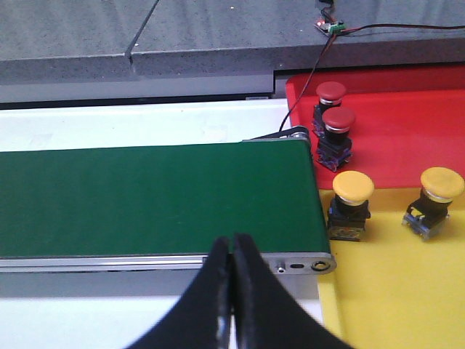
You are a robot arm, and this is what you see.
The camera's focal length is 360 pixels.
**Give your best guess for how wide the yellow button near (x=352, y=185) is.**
Approximately 36 millimeters

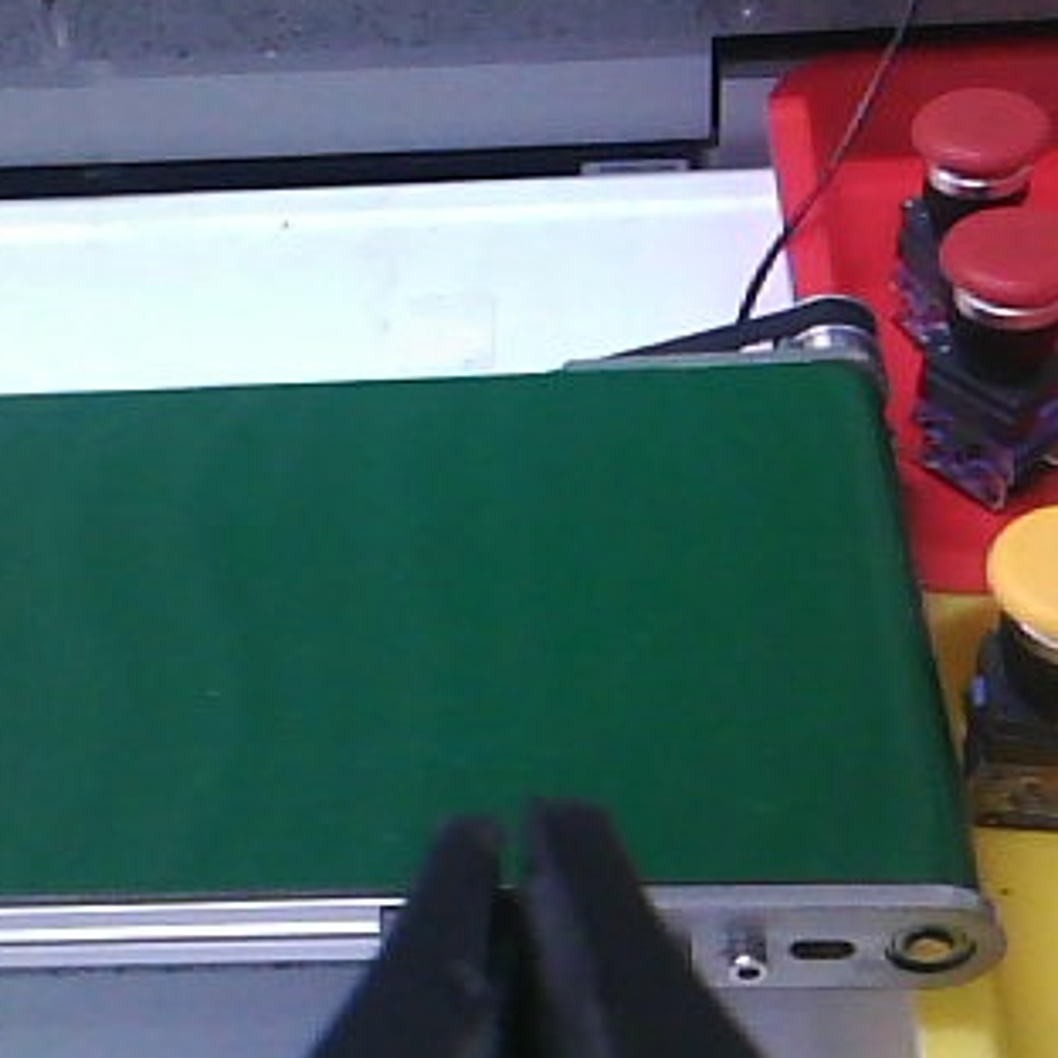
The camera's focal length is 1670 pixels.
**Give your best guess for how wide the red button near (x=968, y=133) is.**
Approximately 36 millimeters

